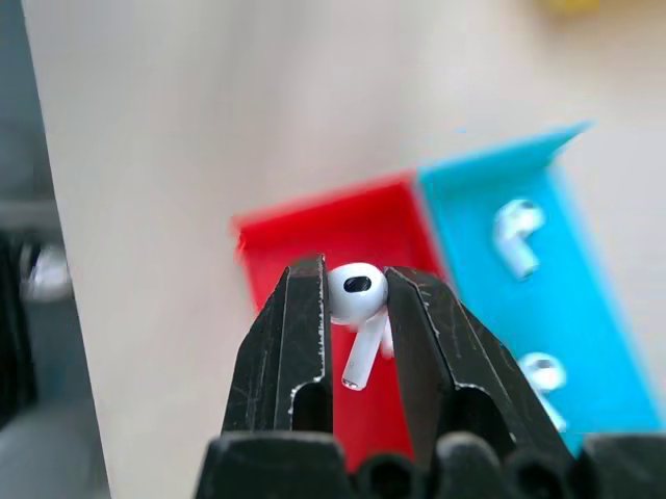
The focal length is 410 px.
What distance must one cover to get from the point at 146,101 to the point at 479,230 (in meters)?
0.16

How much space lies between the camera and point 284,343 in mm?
64

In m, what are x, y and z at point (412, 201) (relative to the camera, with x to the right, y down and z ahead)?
(0.030, -0.017, 0.156)

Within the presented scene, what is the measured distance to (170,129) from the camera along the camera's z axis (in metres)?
0.19

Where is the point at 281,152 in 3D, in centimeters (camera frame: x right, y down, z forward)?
(-2.3, -4.2, 18.4)

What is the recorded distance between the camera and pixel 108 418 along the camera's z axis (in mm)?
161

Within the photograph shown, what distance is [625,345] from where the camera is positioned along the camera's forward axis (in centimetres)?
15.9

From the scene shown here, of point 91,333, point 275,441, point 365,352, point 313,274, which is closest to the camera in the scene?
point 275,441

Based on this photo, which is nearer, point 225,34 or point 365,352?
point 365,352

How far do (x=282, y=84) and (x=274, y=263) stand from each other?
85 millimetres

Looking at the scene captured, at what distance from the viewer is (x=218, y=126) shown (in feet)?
0.61

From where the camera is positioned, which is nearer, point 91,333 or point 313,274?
point 313,274

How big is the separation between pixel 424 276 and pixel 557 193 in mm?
118

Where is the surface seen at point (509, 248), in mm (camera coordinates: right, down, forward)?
(71, 1, 167)

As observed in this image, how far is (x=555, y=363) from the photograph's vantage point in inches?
6.15

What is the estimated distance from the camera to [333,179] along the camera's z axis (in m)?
0.18

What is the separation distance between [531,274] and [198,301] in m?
0.14

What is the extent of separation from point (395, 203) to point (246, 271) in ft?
0.22

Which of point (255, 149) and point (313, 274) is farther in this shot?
point (255, 149)

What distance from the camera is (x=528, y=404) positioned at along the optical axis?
0.196 feet

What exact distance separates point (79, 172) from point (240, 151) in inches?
2.87

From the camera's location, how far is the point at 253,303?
0.17 meters

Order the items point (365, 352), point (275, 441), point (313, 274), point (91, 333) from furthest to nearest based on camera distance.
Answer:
point (91, 333)
point (365, 352)
point (313, 274)
point (275, 441)
